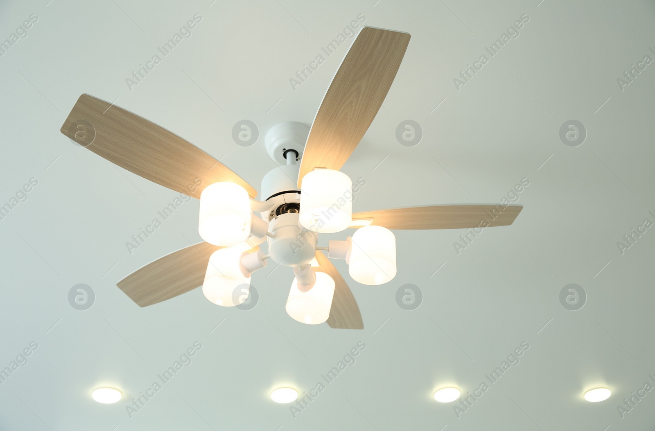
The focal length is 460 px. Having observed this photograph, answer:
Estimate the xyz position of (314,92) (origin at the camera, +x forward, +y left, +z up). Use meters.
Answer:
(1.31, 0.04, 0.35)

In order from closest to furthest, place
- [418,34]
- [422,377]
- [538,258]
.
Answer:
1. [418,34]
2. [538,258]
3. [422,377]

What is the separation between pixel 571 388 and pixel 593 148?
1518mm

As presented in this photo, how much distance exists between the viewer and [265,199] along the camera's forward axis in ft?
3.84

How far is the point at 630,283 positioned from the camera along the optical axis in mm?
1908

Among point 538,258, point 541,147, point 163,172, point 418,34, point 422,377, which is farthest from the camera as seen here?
point 422,377

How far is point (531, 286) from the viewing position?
1914 millimetres

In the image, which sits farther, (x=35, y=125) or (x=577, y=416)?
(x=577, y=416)

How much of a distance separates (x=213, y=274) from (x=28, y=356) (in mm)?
1602

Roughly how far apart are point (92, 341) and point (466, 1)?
1974 mm

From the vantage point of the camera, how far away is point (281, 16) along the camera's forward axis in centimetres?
119

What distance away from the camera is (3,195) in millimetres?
1531

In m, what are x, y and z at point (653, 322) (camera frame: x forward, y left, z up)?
(2.07, -1.46, -0.48)

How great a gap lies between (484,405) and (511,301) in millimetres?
834

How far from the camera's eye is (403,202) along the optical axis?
1614 millimetres

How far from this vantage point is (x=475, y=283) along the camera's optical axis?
1894 millimetres

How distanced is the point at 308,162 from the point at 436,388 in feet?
5.90

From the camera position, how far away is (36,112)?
1.33 m

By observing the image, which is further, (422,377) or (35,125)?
(422,377)

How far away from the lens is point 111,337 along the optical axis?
6.66 feet

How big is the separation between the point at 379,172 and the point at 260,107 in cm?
44

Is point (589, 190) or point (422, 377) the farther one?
point (422, 377)

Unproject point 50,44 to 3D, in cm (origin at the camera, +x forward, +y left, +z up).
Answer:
(122, 73, 45)
